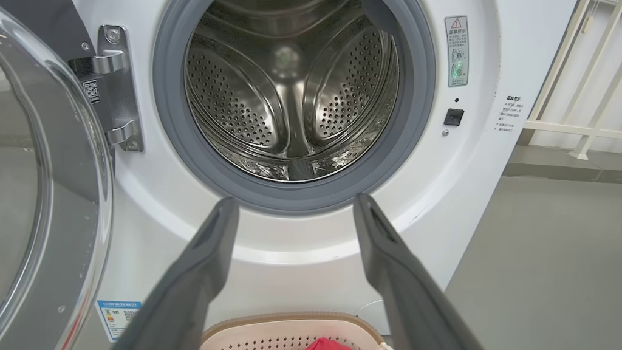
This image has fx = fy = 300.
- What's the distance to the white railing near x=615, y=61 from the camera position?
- 127.3 centimetres
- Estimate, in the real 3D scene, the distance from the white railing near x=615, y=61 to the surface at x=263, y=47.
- 165.2 centimetres
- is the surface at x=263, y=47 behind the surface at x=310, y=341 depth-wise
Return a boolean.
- true
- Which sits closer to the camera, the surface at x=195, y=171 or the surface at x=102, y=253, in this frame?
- the surface at x=102, y=253
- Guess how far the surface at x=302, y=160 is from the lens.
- 74.8 centimetres
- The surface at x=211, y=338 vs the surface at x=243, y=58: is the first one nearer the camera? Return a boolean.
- true
